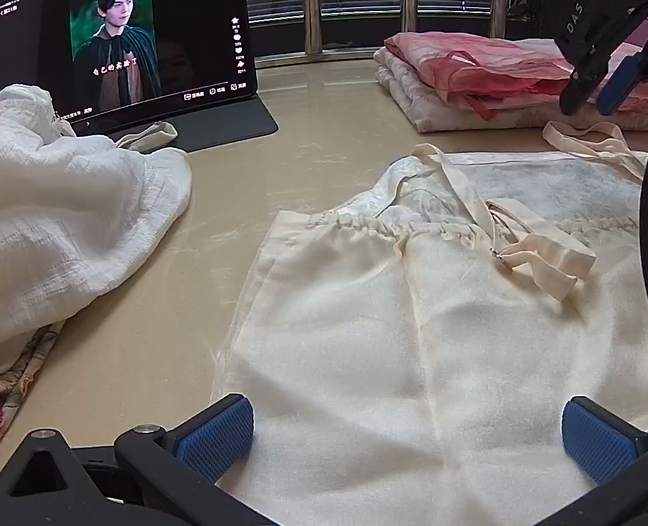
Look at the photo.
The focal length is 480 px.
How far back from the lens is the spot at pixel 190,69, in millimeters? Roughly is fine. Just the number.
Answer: 452
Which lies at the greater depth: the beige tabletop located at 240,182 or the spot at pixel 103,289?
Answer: beige tabletop located at 240,182
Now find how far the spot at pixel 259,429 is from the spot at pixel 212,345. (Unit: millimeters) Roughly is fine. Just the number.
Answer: 48
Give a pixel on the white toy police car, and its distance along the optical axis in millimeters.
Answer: Not in this picture
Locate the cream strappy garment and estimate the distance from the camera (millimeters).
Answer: 459,343, 175 millimetres
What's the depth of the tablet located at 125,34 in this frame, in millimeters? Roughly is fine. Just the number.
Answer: 425
